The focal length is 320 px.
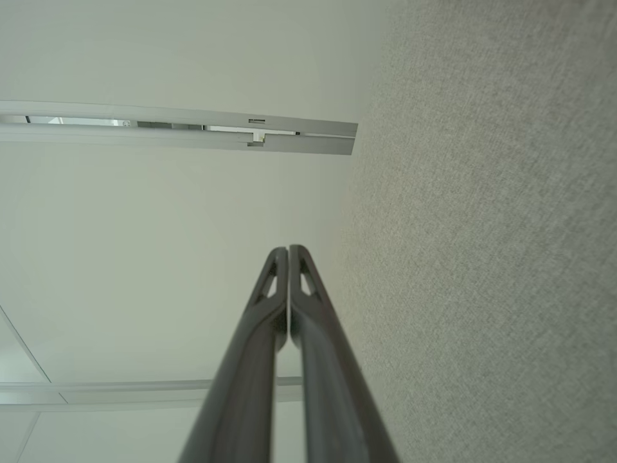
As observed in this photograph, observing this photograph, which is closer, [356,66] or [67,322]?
[356,66]

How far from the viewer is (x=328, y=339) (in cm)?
7.2

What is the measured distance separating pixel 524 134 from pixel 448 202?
64 mm

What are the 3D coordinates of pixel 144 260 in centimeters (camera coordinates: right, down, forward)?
(-45.1, 7.9, 82.7)

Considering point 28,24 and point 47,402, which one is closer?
point 28,24

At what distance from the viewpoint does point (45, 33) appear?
0.507 m

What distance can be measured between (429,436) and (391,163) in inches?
9.00

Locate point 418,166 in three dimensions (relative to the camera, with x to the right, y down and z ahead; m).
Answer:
(0.087, -0.052, 0.262)

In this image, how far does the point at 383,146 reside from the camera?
334 millimetres

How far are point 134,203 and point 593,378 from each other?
0.809 m

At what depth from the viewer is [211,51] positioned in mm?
584

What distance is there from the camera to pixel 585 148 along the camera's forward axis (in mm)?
139

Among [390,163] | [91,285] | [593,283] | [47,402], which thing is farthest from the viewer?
[47,402]

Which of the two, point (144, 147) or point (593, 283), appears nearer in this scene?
point (593, 283)

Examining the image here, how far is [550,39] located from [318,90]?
0.549 m

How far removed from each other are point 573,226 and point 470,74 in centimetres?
11.5

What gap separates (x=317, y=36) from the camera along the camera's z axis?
595 millimetres

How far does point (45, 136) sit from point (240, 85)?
41.4cm

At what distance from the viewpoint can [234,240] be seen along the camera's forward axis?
842mm

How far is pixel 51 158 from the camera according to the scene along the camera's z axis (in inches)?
24.46

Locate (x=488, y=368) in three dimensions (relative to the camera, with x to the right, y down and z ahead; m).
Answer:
(0.102, 0.078, 0.188)

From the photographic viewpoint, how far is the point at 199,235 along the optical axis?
816 millimetres

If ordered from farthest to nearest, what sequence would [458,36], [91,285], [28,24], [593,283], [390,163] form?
[91,285] → [28,24] → [390,163] → [458,36] → [593,283]
